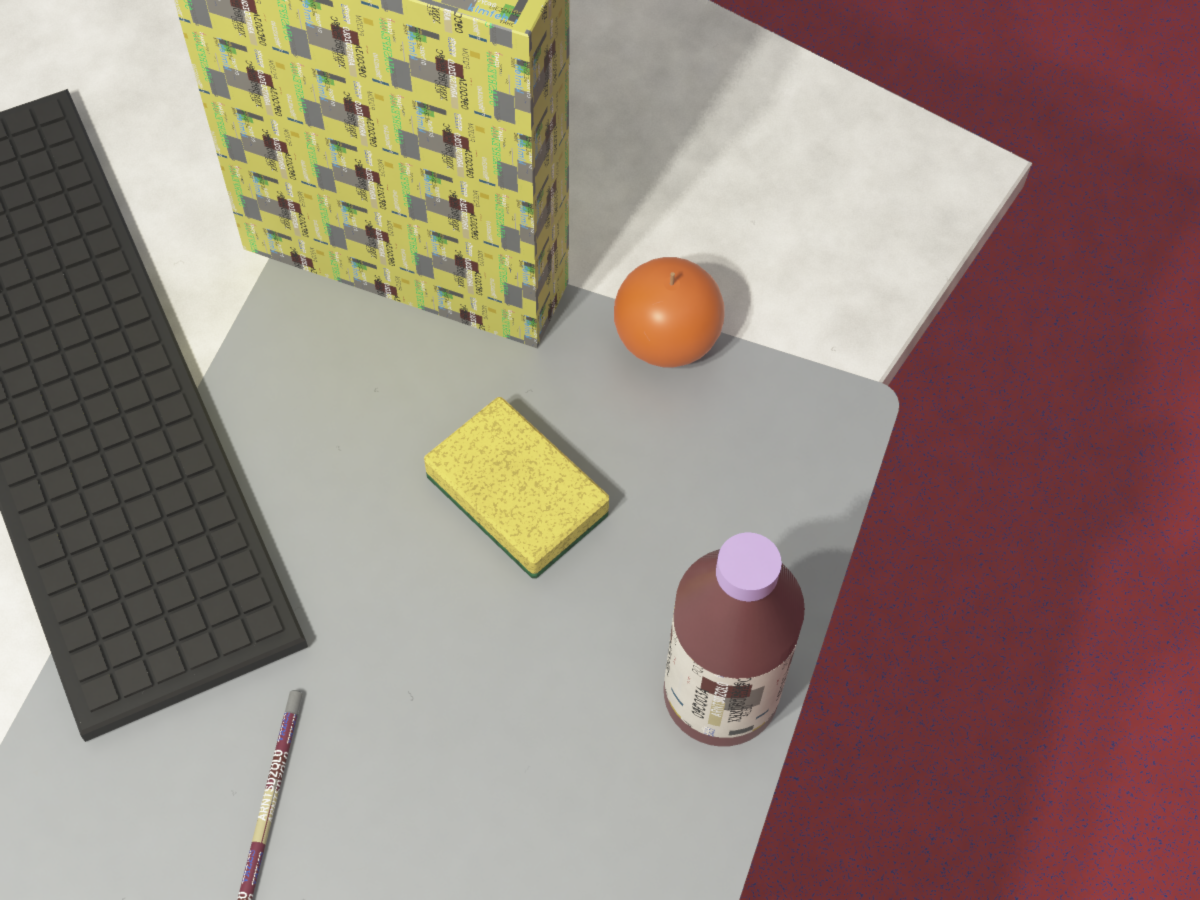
- how far between the bottle @ (732, 641) and the keyboard @ (114, 452)
a: 26.5 centimeters b: 40.0 centimeters
- b: 40.0 centimeters
- Is the spot at (669, 571) nearer than 58 centimeters to the camera or not?
a: Yes b: No
- b: No
- What's the camera depth reading for the sponge @ (517, 487)?
a: 52.4 centimeters b: 27.1 centimeters c: 101.2 centimeters
- c: 101.2 centimeters
- What's the depth of the bottle @ (732, 641) in this frame?
a: 85.2 centimeters b: 51.1 centimeters
- a: 85.2 centimeters
- Give me the direct distance from the sponge @ (517, 487) to the spot at (571, 480).
a: 2.0 centimeters b: 3.1 centimeters
- b: 3.1 centimeters
- Any idea how far the spot at (675, 365) is from the spot at (317, 257)?
a: 14.8 centimeters b: 36.9 centimeters c: 23.4 centimeters
- c: 23.4 centimeters
- Report the depth value at the keyboard @ (114, 452).
a: 102.6 centimeters b: 147.4 centimeters
- a: 102.6 centimeters
- is the spot at (693, 662) behind the spot at (571, 480) depth-wise
a: No b: Yes
- a: No
